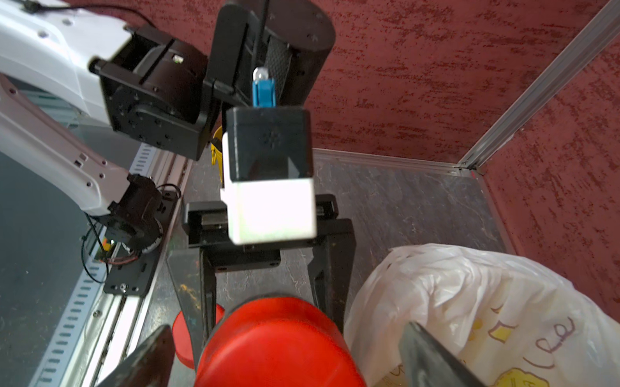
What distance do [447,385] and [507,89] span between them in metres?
0.702

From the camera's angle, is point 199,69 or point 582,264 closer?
point 199,69

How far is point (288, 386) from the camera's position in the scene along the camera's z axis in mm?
85

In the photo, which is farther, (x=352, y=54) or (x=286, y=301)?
(x=352, y=54)

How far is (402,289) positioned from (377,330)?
0.035 metres

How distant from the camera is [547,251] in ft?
1.868

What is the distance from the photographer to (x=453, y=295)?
0.681 feet

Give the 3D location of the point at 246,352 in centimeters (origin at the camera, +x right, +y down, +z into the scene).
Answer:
(-2.2, 4.9, 8.5)

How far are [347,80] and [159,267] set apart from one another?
0.514m

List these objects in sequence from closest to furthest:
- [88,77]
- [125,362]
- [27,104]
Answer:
[125,362] < [88,77] < [27,104]

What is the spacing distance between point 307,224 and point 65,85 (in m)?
0.210

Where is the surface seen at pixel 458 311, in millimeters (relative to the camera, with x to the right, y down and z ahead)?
(117, 88, 222)

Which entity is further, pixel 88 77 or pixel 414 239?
pixel 414 239

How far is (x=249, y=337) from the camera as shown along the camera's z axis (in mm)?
87

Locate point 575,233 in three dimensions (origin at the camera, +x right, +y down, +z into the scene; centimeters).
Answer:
(47.7, 6.9, 52.5)

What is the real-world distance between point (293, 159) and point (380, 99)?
1.904 feet

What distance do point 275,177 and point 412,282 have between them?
159 mm

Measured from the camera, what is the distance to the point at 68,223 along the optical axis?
456 mm

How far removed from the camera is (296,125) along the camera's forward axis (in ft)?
0.302

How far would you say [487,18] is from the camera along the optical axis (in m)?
0.490

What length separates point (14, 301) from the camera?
1.238 feet

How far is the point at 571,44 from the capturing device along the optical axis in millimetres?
525

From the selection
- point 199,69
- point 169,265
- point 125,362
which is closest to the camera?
point 125,362
